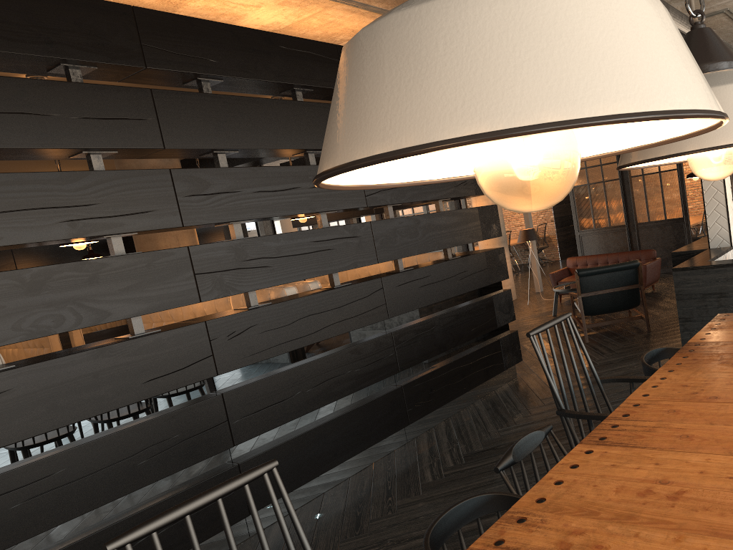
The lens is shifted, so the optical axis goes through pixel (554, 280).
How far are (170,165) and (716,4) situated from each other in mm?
5230

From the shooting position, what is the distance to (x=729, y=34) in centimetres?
679

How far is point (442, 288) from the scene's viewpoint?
181 inches

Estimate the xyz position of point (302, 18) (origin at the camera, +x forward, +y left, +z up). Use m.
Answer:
(4.30, 1.83, 1.89)

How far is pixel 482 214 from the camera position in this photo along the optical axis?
512cm

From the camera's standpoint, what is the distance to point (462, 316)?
479cm

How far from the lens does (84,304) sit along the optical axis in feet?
8.49

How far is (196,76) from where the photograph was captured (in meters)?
3.12

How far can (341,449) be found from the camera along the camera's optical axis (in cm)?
370

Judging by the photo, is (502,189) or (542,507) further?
(542,507)

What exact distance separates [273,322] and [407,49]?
131 inches

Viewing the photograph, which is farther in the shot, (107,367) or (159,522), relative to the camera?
(107,367)

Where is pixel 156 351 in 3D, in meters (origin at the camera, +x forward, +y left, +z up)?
(2.82, 1.89, -0.33)

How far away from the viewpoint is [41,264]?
712 cm

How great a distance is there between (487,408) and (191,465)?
2.19m

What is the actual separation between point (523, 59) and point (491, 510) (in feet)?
5.12

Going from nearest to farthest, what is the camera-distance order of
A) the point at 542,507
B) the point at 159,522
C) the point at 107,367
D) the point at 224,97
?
1. the point at 159,522
2. the point at 542,507
3. the point at 107,367
4. the point at 224,97

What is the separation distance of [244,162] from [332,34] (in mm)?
2437

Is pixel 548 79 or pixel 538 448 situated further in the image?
pixel 538 448

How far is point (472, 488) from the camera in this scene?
337cm

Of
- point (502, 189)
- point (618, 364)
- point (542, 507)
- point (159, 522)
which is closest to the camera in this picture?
point (502, 189)

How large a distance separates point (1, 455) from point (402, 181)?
277 centimetres

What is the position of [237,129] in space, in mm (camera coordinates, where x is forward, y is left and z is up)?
(3246, 1736, 827)
